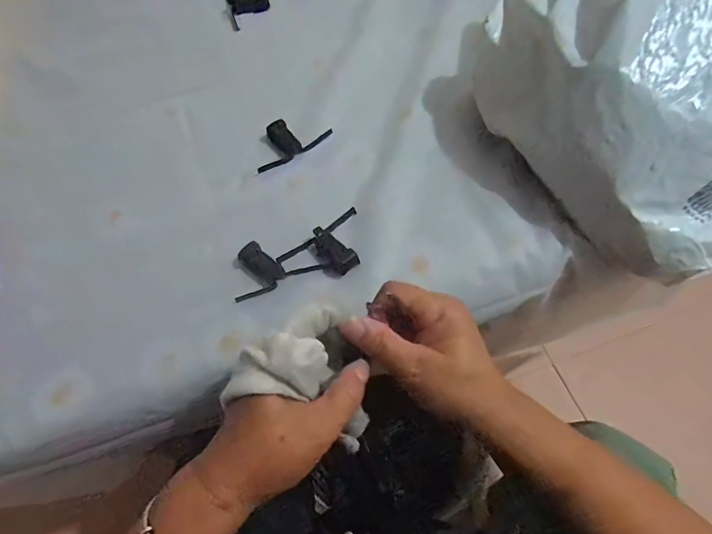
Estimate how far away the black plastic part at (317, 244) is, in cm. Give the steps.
Edge pixels: (276, 259), (356, 213)
Actual size ≈ 7.9 cm
Apparent size = √((356 − 276)² + (259 − 213)²) = 92 px
Focal length ≈ 420 px
Depth = focal length × actual size / apparent size = 420 × 7.9 / 92 = 36.1 cm
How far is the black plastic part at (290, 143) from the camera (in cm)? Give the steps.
Edge pixels: (256, 170), (332, 130)
Actual size ≈ 8.5 cm
Apparent size = √((332 − 256)² + (170 − 130)²) = 86 px
Depth = focal length × actual size / apparent size = 420 × 8.5 / 86 = 41.5 cm
